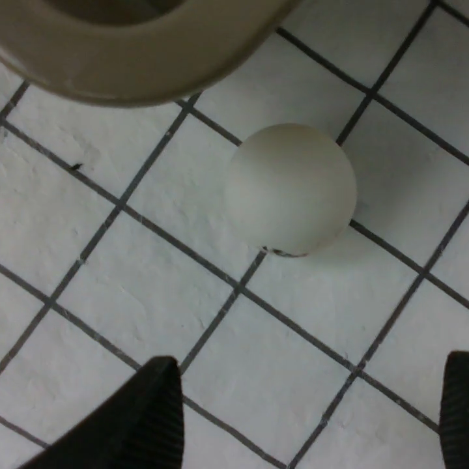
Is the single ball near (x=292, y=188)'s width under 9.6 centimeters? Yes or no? yes
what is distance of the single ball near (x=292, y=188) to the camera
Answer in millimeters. 164 millimeters
